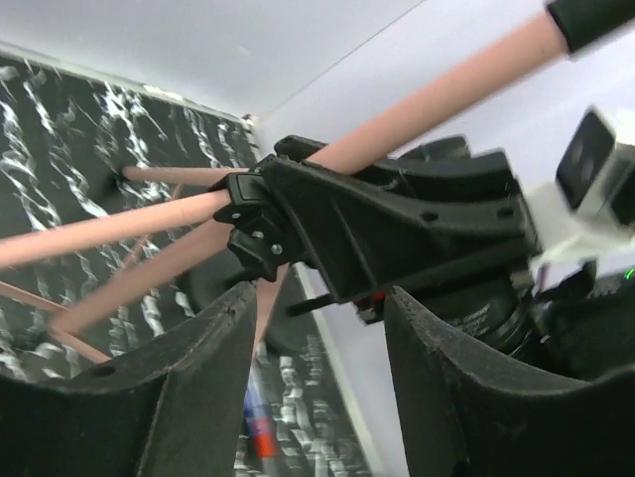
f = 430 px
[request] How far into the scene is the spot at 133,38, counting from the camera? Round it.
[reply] About 52cm.
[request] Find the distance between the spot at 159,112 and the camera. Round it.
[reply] About 59cm.
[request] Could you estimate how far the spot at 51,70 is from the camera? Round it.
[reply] About 47cm.
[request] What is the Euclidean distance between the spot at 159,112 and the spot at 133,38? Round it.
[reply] About 10cm.
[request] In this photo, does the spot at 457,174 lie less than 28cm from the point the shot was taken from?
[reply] Yes.
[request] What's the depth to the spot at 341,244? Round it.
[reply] About 21cm.
